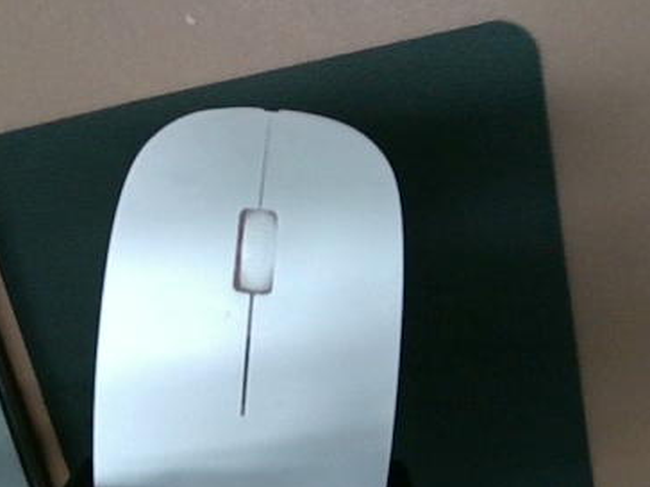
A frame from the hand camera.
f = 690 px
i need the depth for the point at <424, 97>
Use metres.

About 0.181 m.

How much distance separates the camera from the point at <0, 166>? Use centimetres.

About 19.1 cm.

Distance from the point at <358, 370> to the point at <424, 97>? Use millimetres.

About 82 mm.

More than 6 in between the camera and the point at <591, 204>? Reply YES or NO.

YES.

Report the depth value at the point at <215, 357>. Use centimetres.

About 12.8 cm.

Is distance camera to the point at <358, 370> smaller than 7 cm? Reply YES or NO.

NO.

